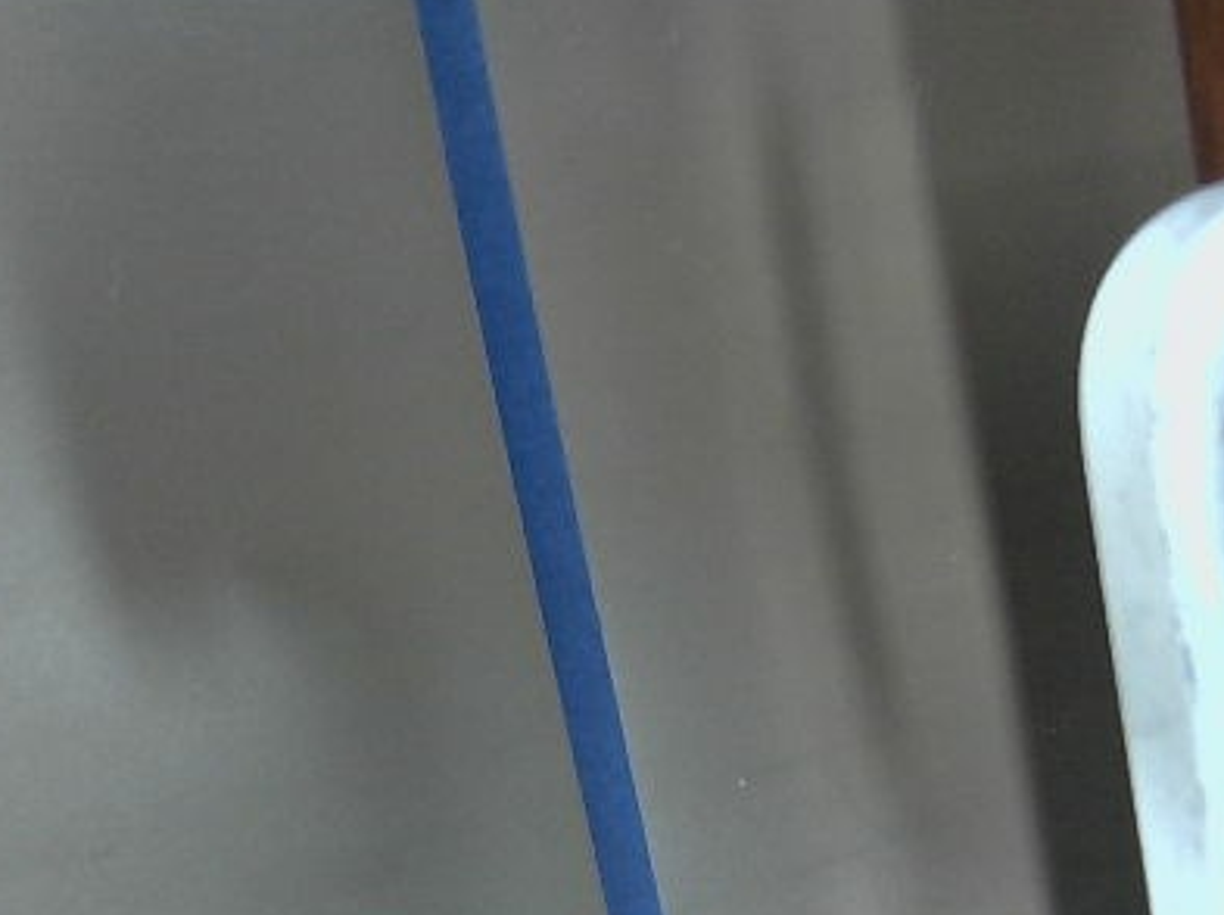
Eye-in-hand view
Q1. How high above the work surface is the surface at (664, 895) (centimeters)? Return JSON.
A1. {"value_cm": 0.0}

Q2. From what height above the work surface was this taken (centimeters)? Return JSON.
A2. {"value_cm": 24.9}

